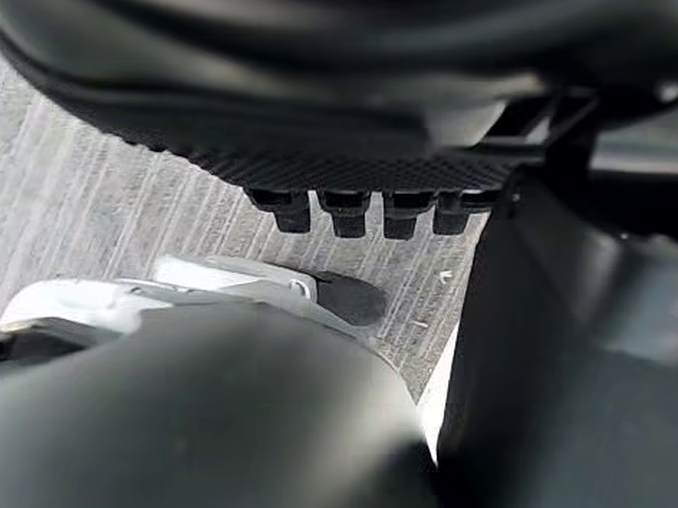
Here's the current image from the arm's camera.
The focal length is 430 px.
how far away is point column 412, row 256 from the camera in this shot 61.8 centimetres
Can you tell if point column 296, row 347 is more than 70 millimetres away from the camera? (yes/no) yes
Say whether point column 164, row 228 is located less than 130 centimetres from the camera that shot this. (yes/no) yes
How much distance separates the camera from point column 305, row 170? 8.2 centimetres
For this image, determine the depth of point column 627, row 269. 3.9 centimetres
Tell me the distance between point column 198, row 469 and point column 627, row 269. 6.0 centimetres
